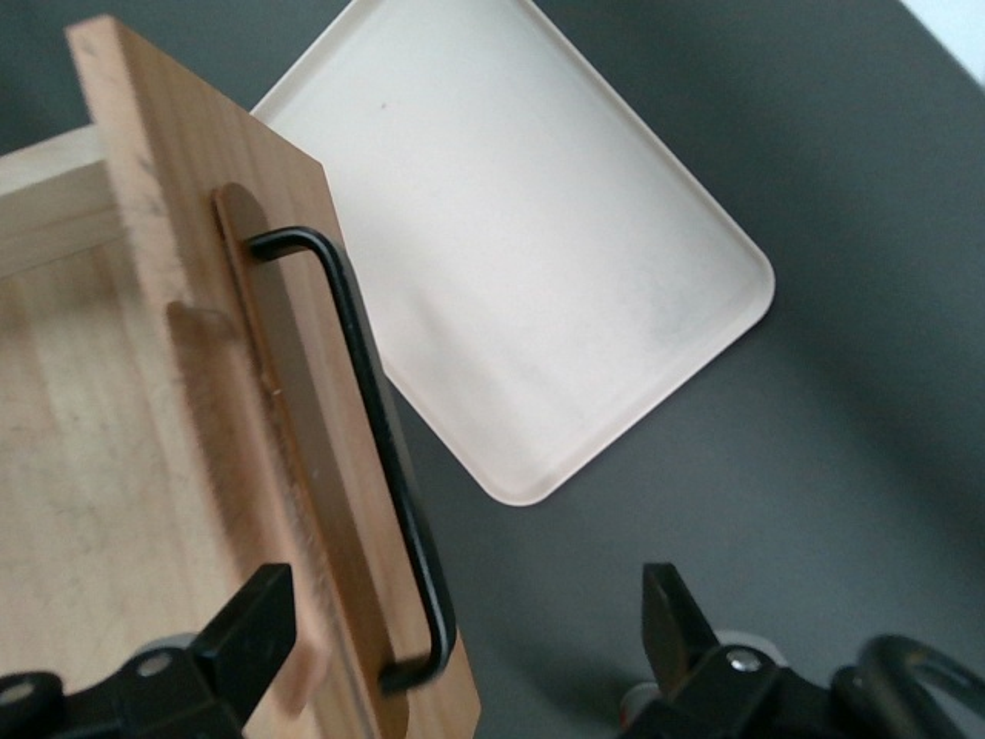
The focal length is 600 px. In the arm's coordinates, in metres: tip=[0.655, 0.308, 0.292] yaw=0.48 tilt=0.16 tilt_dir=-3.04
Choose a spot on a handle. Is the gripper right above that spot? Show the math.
Handle: pixel (402, 676)
Spot straight below the gripper: (550, 410)
Offset right in the picture ≈ -0.032 m
Offset up in the picture ≈ -0.054 m
Picture right, in the arm's axes = (cos(yaw), sin(yaw)) = (cos(0.48), sin(0.48)) = (0.887, 0.462)
Picture up, in the arm's axes = (-sin(yaw), cos(yaw)) = (-0.462, 0.887)
Move = offset right · picture right + offset up · picture up = -0.032 · (0.887, 0.462) + (-0.054) · (-0.462, 0.887) = (-0.003, -0.063) m
Target = tip + move = (0.655, 0.308) + (-0.003, -0.063) = (0.652, 0.245) m
Length of the move = √((-0.003)² + (-0.063)²) = 0.063 m
Lined up (within 0.02 m)? 0.063 ≥ 0.02, so no
